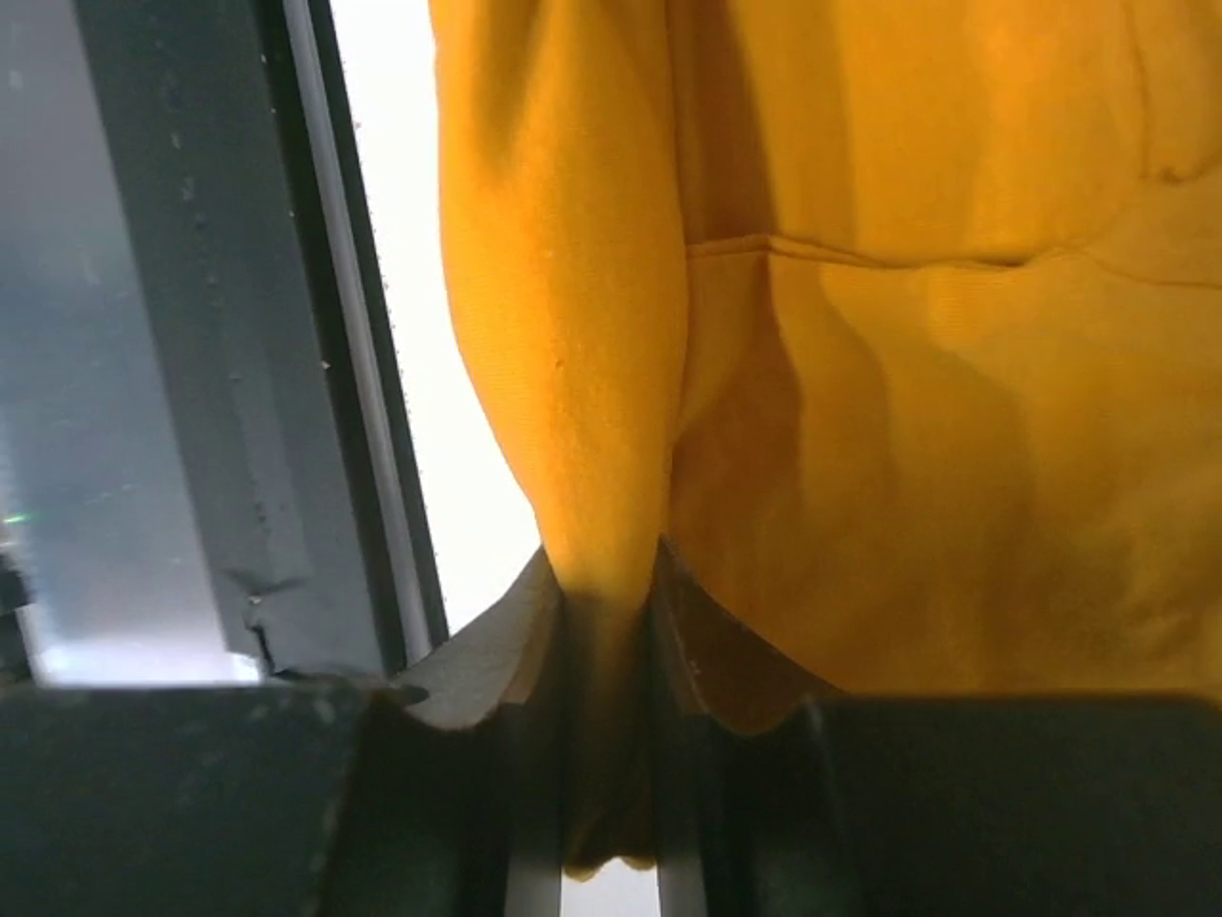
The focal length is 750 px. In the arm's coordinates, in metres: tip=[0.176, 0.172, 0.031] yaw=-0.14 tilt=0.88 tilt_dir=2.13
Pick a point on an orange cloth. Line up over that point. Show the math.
Orange cloth: pixel (837, 287)
Spot straight below the gripper: (672, 526)
Error right in the image ≈ 0.036 m
Error up in the image ≈ 0.052 m
Image right, in the arm's axes = (cos(yaw), sin(yaw)) = (cos(-0.14), sin(-0.14)) = (0.990, -0.140)
Image up, in the arm's axes = (-sin(yaw), cos(yaw)) = (0.140, 0.990)
Move = error right · image right + error up · image up = 0.036 · (0.990, -0.140) + 0.052 · (0.140, 0.990) = (0.043, 0.046) m
Goal = tip + move = (0.176, 0.172) + (0.043, 0.046) = (0.219, 0.218) m
Length of the move = √(0.043² + 0.046²) = 0.063 m
Lined up before moving (within 0.02 m)? 0.063 ≥ 0.02, so no
